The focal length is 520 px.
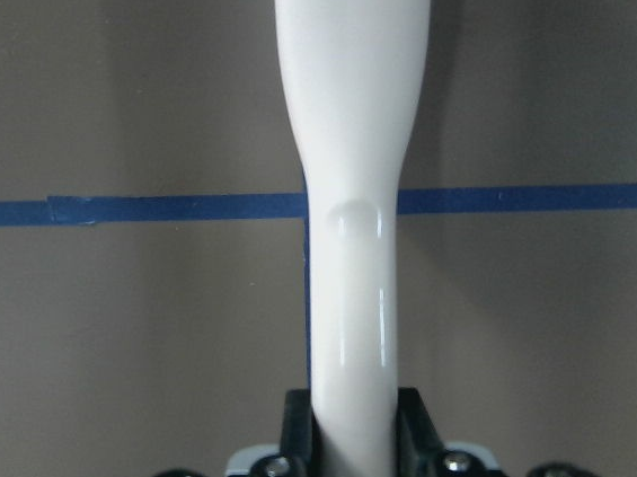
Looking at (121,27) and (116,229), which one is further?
(116,229)

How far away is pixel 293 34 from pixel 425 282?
11.7cm

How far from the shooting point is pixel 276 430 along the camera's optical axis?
22.9 centimetres

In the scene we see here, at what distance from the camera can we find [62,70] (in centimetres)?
18.1

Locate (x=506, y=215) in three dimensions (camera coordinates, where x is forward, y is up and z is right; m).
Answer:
(0.201, 0.009, 0.073)

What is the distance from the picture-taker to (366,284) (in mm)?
131

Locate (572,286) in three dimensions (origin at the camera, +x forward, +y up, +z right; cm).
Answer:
(21.1, -2.0, 10.3)

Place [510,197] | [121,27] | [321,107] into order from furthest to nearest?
[510,197]
[121,27]
[321,107]

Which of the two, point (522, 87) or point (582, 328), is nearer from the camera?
point (522, 87)

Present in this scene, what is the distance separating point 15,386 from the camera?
0.722ft

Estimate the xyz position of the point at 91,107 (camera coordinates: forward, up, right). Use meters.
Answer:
(0.186, 0.047, -0.081)

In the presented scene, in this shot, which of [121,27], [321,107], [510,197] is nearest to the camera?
[321,107]

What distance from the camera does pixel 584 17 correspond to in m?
0.179

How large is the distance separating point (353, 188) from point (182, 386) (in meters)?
0.135

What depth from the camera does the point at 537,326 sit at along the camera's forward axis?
0.216 m

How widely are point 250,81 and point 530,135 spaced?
0.342ft

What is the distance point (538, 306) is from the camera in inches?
8.39

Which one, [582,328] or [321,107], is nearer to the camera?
[321,107]

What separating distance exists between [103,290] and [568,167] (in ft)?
0.612

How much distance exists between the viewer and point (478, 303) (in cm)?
21.2

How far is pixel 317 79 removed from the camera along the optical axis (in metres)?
0.127

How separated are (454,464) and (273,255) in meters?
0.110

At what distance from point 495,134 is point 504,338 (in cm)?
8.5
